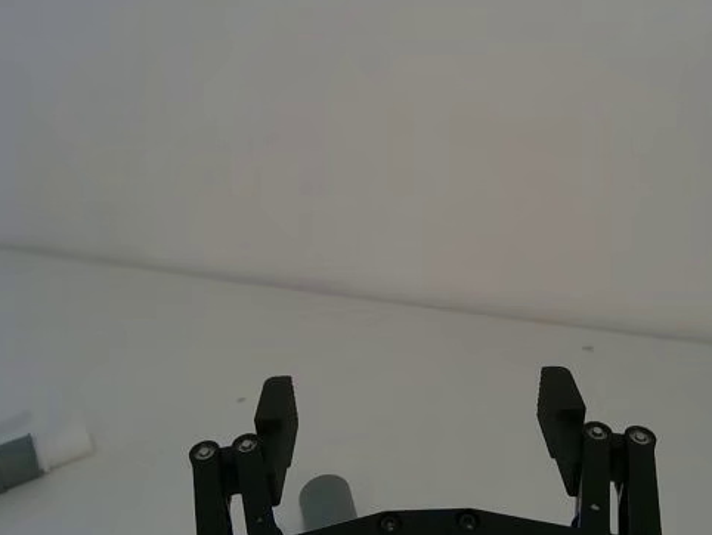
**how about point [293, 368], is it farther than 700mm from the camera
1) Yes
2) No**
2

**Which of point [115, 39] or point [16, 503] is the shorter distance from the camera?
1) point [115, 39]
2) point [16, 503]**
2

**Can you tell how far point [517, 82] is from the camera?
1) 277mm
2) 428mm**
2

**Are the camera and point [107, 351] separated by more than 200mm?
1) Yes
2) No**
1

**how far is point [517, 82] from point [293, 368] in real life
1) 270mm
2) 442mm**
1

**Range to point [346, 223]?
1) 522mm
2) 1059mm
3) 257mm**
1

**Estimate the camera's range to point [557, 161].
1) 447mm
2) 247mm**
1

